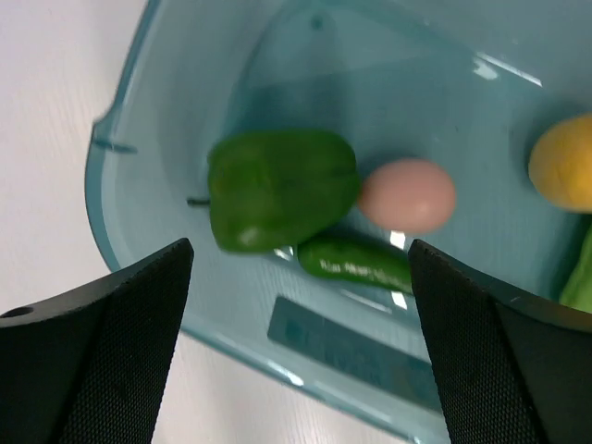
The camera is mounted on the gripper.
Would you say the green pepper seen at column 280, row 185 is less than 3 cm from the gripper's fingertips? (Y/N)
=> N
